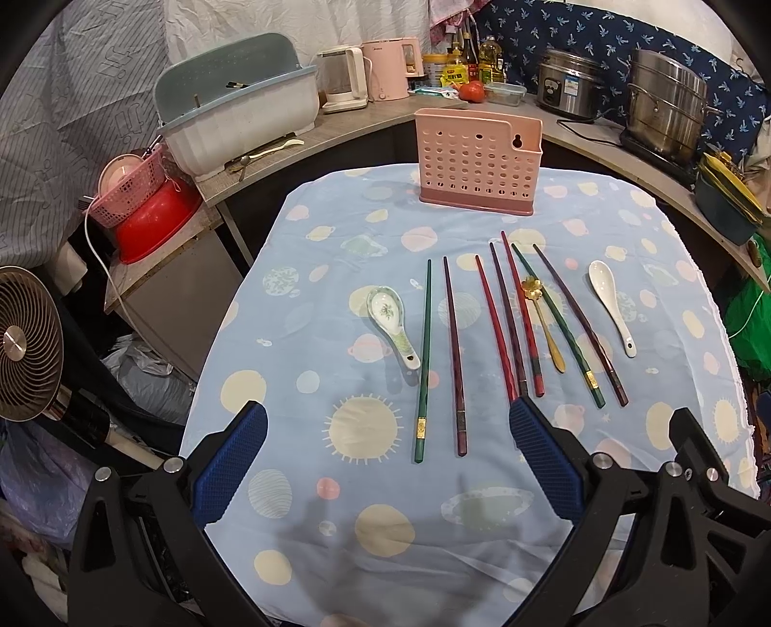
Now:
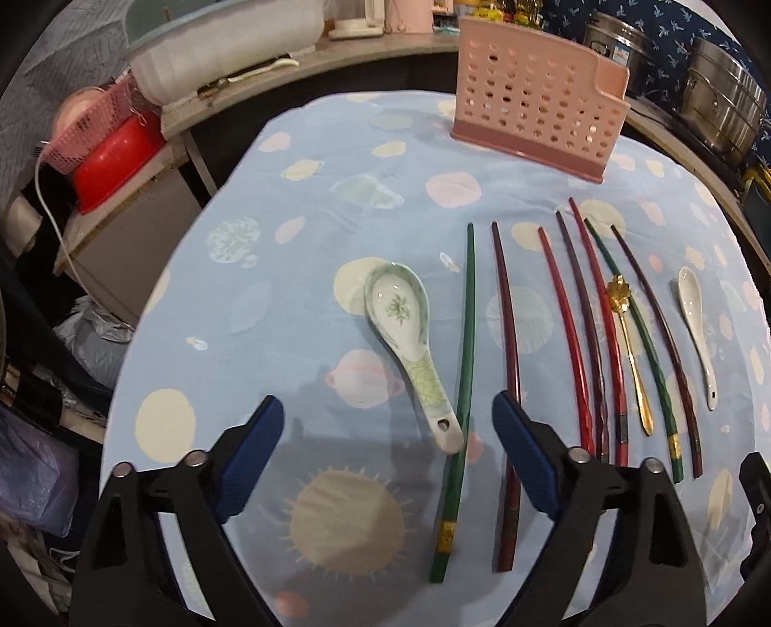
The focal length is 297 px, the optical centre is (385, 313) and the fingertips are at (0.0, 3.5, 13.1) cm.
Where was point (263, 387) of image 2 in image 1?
[309, 360]
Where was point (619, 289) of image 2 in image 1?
[532, 284]
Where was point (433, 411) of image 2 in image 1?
[405, 354]
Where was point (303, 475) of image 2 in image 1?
[336, 402]
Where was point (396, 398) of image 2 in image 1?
[388, 356]
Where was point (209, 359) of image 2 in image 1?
[273, 350]
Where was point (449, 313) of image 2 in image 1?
[416, 311]
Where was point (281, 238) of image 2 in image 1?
[314, 278]
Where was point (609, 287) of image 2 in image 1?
[524, 285]
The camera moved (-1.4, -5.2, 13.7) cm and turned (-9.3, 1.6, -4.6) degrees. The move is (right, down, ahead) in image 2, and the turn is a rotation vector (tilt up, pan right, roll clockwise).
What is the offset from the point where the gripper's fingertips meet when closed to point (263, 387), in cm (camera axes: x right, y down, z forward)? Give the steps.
Same point in image 1: (309, 360)
Lens distortion: small
Corrected for the turn = (309, 360) rotated by (9.3, -1.6, 4.6) degrees = (299, 305)
Disparity in y = 305 - 387 = -82 px
Pixels from centre = 305 - 313 = -8 px
Depth = (focal length * move down - pixels from centre * move ahead) / disparity = (297 * (-5.2) - (-8) * 13.7) / (-82) = (-1544.4 - (-109.6)) / (-82) = -1434.8 / (-82) = 17.5 cm
Right of the camera: about -7.8 cm
Down from the camera: about 4.7 cm
From the fingertips = (right, down, depth) - fingertips = (-7.8, 4.7, 17.5) - (0.0, 3.5, 13.1) = (-7.8, 1.2, 4.4) cm
Is that point where the fingertips would close? no
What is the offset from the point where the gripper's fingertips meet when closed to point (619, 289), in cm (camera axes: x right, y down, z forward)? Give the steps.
Same point in image 1: (532, 284)
Lens distortion: too large to triangulate
Depth: about 17.6 cm
Right of the camera: about 18.1 cm
Down from the camera: about -1.8 cm
From the fingertips = (right, down, depth) - fingertips = (18.1, -1.8, 17.6) - (0.0, 3.5, 13.1) = (18.1, -5.3, 4.5) cm
Is that point where the fingertips would close? no
